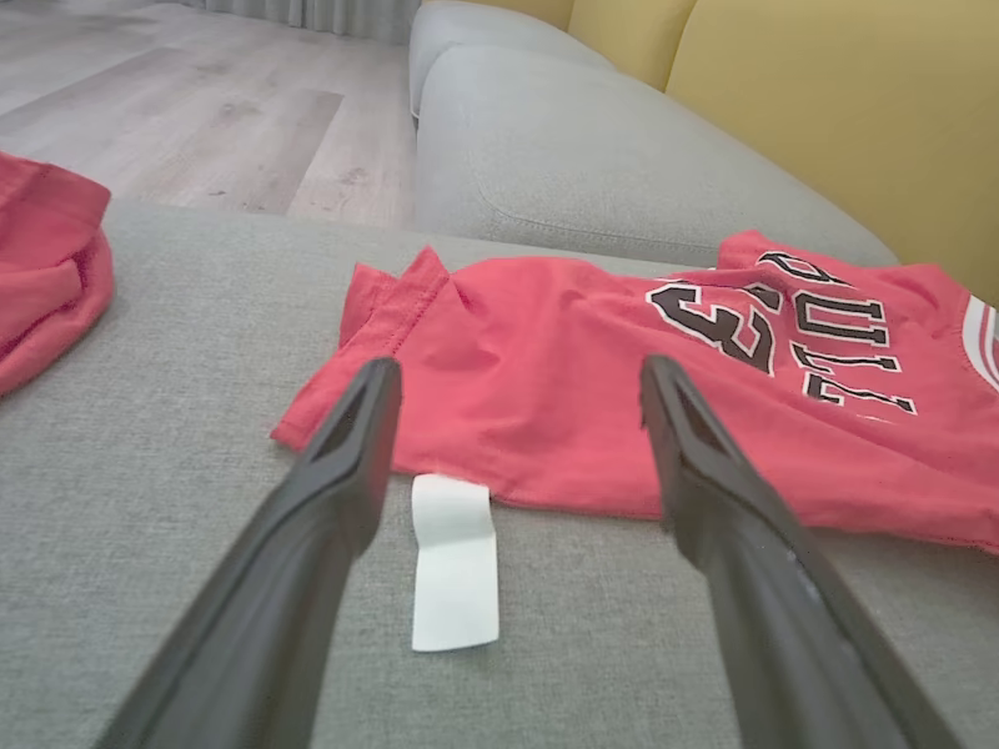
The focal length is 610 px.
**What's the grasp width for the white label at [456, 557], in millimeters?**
25 millimeters

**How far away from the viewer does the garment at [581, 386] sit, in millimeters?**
254 millimeters

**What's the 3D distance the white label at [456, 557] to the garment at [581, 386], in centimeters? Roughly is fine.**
9 centimeters

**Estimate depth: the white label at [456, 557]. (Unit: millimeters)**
191 millimeters

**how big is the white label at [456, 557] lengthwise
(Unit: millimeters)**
55 millimeters

